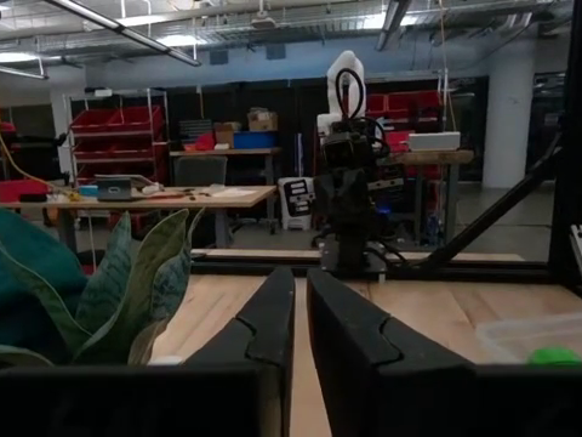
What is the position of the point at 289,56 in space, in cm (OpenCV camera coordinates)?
(-3.2, -203.1, 494.4)

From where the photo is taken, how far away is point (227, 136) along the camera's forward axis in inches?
175.39

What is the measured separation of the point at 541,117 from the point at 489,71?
2.765ft

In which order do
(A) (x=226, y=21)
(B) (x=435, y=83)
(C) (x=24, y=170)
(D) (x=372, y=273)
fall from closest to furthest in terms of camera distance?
(D) (x=372, y=273)
(C) (x=24, y=170)
(B) (x=435, y=83)
(A) (x=226, y=21)

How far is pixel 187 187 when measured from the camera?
9.400ft

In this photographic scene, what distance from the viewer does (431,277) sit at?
29.82 inches

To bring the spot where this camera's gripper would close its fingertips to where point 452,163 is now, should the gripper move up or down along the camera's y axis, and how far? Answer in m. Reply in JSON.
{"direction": "up", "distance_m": 0.347}

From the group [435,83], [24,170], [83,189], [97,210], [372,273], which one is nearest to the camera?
[372,273]

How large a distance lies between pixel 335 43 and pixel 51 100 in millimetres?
3722

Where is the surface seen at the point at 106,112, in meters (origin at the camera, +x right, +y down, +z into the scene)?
(-2.254, -1.291, 4.633)

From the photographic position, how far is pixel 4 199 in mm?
2547

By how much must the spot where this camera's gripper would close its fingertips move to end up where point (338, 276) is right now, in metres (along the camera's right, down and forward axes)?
(0.089, 0.092, 0.663)

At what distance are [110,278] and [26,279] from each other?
0.175ft

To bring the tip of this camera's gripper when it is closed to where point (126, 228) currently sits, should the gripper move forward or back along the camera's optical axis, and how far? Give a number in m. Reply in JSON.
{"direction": "forward", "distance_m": 0.160}

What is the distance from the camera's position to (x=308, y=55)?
4.94 m

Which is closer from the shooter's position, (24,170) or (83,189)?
(83,189)

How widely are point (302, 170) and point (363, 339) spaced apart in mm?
4565

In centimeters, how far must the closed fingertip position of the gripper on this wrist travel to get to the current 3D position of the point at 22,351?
16.0

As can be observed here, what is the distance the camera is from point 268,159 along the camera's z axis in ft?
14.45

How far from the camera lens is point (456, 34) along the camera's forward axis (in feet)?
16.21

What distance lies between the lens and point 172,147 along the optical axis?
15.237 feet

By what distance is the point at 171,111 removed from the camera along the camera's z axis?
4.74 metres

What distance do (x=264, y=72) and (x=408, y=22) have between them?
70.14 inches

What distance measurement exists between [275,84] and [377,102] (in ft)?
4.70

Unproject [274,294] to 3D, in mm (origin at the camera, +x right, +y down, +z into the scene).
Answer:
(-4, 17, 87)

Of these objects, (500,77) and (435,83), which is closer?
(435,83)
